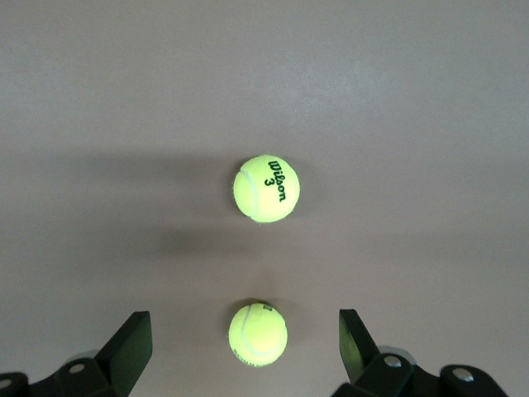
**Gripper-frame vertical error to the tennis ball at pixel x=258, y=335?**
down: 4.2 inches

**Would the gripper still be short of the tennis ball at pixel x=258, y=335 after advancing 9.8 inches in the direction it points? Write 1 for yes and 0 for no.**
0

